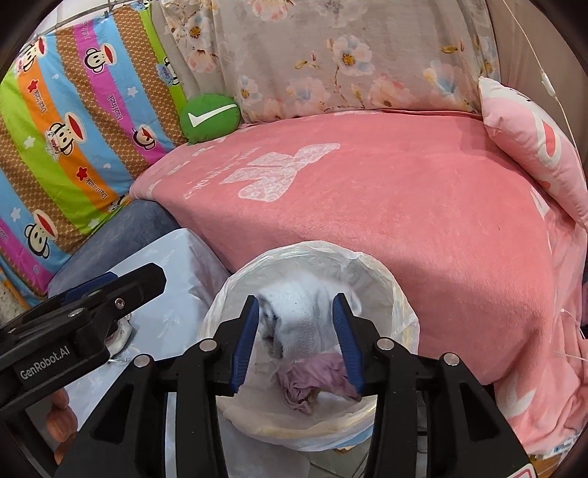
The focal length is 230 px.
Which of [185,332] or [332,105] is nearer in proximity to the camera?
[185,332]

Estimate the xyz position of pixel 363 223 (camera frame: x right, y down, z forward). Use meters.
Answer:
(0.091, -0.032, 0.293)

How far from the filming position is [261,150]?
2.081ft

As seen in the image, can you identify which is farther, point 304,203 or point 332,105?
point 332,105

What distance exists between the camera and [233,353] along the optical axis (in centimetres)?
7.8

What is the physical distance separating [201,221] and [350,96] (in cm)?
71.8

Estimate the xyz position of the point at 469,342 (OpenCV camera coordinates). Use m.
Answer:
(0.237, 0.129, 0.223)

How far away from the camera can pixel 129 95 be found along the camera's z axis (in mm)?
715

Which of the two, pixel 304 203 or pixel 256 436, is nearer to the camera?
pixel 256 436

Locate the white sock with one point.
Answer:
[301, 313]

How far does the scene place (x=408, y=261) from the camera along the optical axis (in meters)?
0.243

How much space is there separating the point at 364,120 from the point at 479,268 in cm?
61.5

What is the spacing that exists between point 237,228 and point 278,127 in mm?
617

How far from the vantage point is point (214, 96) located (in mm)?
1031

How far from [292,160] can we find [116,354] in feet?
1.793

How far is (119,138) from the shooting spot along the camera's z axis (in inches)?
30.21

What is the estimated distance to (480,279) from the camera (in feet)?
0.624

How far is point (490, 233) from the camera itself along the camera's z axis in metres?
0.215
